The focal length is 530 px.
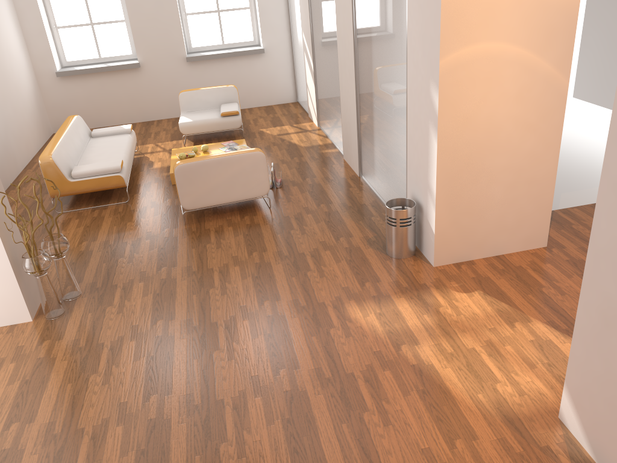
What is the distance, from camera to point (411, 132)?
4326 millimetres

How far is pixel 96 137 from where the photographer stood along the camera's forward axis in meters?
7.33

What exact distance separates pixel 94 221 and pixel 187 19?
16.2 feet

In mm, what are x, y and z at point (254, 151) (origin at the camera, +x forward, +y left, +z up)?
(5270, 532, 787)

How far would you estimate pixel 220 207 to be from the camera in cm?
574

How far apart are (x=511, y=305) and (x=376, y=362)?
1.12 metres

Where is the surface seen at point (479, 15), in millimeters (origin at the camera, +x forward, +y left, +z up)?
(3513, -1123, 1416)

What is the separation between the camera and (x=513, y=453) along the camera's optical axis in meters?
2.68

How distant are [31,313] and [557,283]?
3.99 metres

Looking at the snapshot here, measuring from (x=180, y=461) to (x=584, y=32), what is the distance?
830 cm

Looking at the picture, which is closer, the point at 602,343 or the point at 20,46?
the point at 602,343

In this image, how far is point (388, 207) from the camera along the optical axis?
14.2ft

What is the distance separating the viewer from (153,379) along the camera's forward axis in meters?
3.39

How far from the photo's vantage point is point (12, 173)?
7102mm

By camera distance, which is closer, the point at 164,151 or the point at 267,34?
the point at 164,151

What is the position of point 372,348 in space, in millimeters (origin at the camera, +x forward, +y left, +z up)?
(3490, -415, -761)

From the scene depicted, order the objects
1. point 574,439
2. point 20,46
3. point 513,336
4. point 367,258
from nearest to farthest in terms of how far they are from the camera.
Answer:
point 574,439
point 513,336
point 367,258
point 20,46

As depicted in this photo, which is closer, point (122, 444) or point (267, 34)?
point (122, 444)

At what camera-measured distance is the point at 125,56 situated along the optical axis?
9185mm

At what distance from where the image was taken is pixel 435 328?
3612mm

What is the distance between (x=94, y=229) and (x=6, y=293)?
1.63m

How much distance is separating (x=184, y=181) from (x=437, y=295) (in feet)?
8.72

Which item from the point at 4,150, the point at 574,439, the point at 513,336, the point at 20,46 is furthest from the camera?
the point at 20,46
